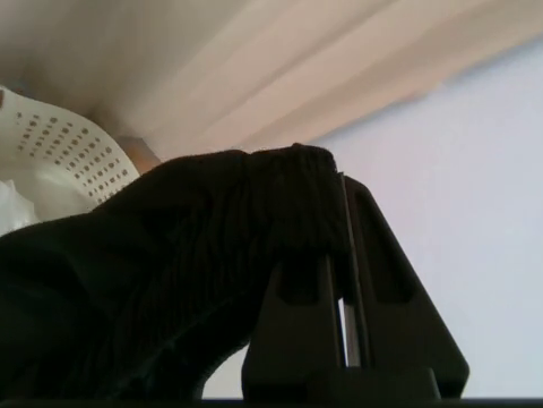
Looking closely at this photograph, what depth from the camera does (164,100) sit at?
114.5cm

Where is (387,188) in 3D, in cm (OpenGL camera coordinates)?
(28.1, 3.6, -86.2)

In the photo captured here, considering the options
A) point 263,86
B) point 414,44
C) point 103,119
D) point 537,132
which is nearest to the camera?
point 537,132

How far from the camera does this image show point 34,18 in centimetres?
94.0

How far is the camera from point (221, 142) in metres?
1.302

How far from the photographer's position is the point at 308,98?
100.6cm

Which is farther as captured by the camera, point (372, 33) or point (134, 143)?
point (134, 143)

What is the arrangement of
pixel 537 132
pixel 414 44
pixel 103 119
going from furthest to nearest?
pixel 103 119 → pixel 414 44 → pixel 537 132

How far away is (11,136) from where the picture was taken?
38.35 inches

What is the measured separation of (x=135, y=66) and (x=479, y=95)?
871 mm

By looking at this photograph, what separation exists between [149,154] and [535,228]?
3.979ft

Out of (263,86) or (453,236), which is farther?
(263,86)

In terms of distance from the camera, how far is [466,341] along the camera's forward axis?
2.072 feet

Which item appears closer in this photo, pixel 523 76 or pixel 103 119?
pixel 523 76

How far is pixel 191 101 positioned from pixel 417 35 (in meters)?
0.660

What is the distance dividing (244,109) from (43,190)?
24.52 inches

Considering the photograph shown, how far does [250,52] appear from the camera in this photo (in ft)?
2.930

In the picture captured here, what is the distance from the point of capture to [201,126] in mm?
1237

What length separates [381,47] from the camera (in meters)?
0.801

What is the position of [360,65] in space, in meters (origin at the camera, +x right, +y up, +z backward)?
(0.215, 0.332, -0.863)

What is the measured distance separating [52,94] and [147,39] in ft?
1.546

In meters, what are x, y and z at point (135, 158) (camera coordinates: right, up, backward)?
(-0.471, 0.160, -1.333)

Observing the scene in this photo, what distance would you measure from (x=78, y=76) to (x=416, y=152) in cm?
95.5
